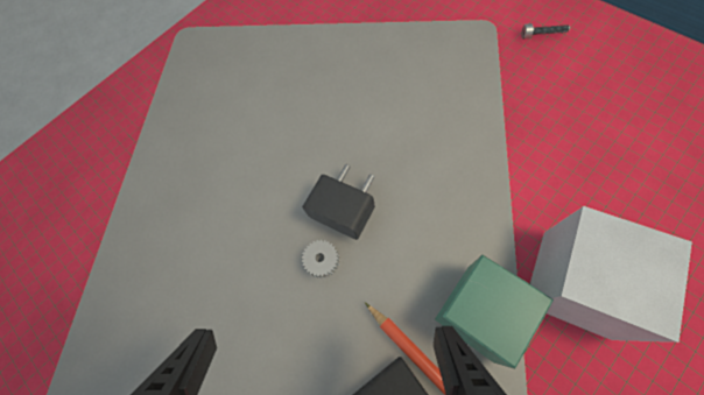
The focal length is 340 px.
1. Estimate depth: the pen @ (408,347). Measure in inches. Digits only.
7.7
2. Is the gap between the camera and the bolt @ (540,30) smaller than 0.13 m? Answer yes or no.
no
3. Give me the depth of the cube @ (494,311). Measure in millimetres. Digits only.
169
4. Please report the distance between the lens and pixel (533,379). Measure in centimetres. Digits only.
19.1
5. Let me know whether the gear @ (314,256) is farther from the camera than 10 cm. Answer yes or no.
yes
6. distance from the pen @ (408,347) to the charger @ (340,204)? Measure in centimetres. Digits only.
9.4
